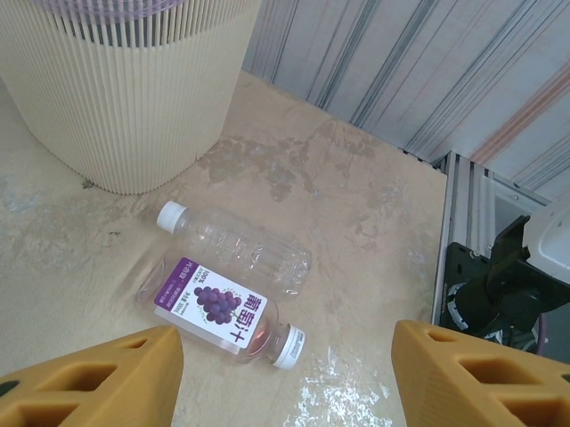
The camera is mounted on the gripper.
[request] Which side would I find the purple label on relative to my fingers, left or right? Return JSON.
[reply] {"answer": "left"}
[request] Along the gripper's forward direction, how far do the fingertips have left to the purple label? [inches] A rough figure will do. Return JSON.
[reply] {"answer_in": 8}
[request] On the wrist camera, does the arm need to shift up or down to be pointed dead at the white cap at (291, 350)? Return JSON.
[reply] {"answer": "down"}
[request] How far ahead along the tool axis is the white cap at (291, 350) from the TCP? [inches] A rough figure will do. Return JSON.
[reply] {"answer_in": 6}
